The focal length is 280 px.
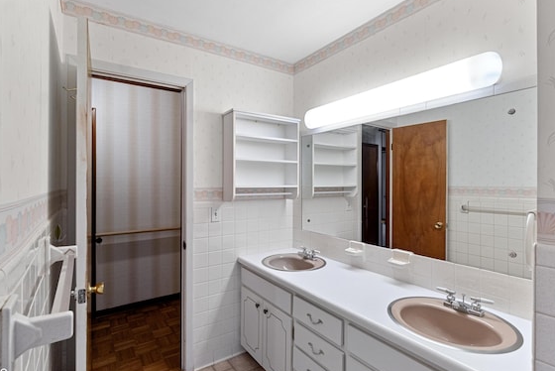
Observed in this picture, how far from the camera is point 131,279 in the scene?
9.52 ft

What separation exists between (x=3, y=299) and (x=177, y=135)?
2882 millimetres

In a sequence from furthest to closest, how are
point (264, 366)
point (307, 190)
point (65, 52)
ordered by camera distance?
1. point (307, 190)
2. point (264, 366)
3. point (65, 52)

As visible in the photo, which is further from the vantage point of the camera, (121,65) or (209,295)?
(209,295)

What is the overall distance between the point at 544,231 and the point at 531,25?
1003 mm

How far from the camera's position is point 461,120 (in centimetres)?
144

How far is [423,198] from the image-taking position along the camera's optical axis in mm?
1632

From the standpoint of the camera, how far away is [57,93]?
141 cm

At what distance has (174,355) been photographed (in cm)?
225

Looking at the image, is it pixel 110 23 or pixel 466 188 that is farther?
pixel 110 23

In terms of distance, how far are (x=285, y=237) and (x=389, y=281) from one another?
1.01 metres

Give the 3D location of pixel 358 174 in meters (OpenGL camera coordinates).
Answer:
(0.58, 0.08, -2.05)

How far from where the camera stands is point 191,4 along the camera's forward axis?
1698 millimetres

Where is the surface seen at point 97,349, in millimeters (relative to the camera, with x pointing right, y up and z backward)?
(-1469, -1337, -2294)

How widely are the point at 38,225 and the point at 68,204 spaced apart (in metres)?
1.03

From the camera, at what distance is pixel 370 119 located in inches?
74.2

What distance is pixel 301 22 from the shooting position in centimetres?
190

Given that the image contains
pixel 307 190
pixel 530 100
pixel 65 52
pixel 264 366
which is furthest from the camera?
pixel 307 190

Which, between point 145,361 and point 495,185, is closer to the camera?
point 495,185

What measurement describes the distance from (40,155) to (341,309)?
1347 mm

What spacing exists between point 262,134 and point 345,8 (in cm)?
106

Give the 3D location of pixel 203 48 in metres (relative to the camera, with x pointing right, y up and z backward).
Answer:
(-0.56, 1.03, -2.10)

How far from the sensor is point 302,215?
2.45m
